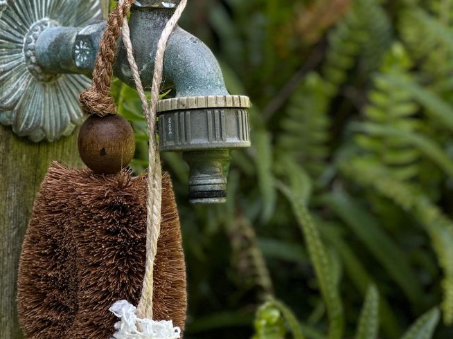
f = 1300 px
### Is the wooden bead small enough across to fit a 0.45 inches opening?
No

